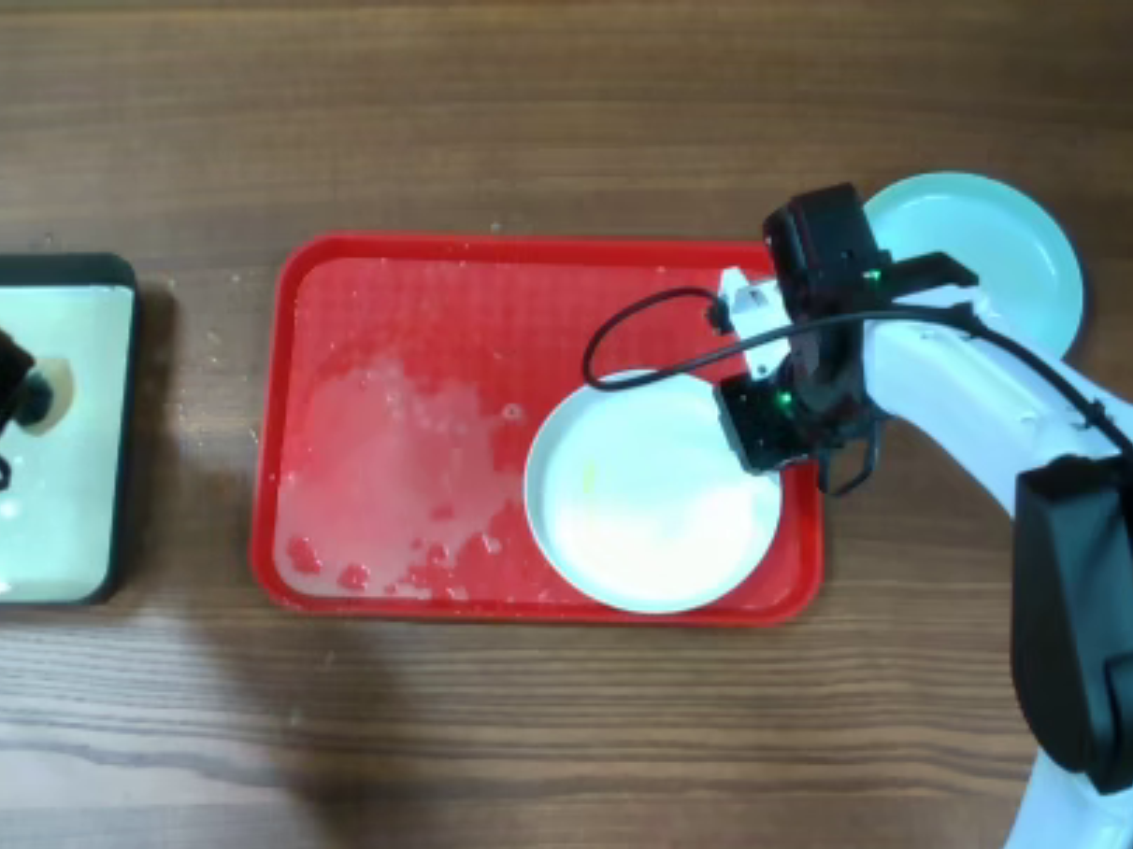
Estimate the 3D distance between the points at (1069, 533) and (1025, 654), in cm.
7.1
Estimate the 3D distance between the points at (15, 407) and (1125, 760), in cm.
59.7
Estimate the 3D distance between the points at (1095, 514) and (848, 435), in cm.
37.0
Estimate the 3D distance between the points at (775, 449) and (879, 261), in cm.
14.8
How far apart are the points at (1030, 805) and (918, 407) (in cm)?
20.0
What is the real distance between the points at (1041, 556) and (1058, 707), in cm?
6.6
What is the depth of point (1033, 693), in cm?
53.2
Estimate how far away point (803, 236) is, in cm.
75.6
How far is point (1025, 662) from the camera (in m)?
0.53
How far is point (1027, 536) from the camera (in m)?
0.50
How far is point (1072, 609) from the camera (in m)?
0.48
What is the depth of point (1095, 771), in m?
0.52
